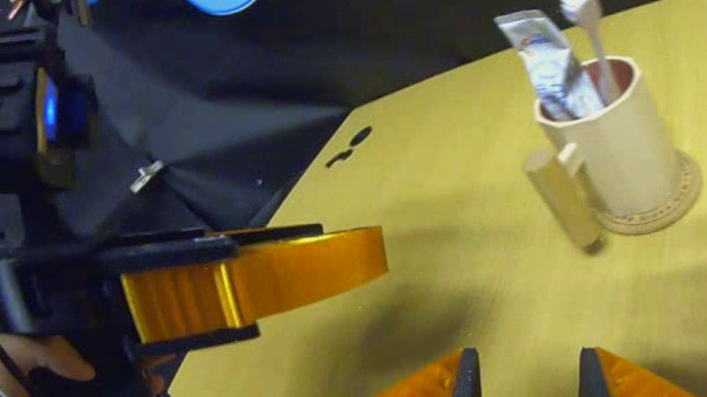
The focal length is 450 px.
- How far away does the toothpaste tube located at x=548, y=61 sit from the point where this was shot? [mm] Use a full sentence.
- The toothpaste tube located at x=548, y=61 lies at roughly 247 millimetres from the camera.
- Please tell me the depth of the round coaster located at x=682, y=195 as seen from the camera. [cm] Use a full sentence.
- From the lens, the round coaster located at x=682, y=195 is about 24.4 centimetres away.
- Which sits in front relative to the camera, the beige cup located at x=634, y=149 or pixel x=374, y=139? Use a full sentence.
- Depth-wise, of the beige cup located at x=634, y=149 and pixel x=374, y=139, the nearer is the beige cup located at x=634, y=149.
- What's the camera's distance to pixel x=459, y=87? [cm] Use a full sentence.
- The estimated depth of pixel x=459, y=87 from the camera is 64.2 centimetres.
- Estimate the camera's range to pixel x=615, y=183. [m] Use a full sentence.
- The camera is separated from pixel x=615, y=183 by 0.254 metres.
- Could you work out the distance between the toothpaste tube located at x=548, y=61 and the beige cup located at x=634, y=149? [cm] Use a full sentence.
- The distance separating the toothpaste tube located at x=548, y=61 and the beige cup located at x=634, y=149 is roughly 8.6 centimetres.
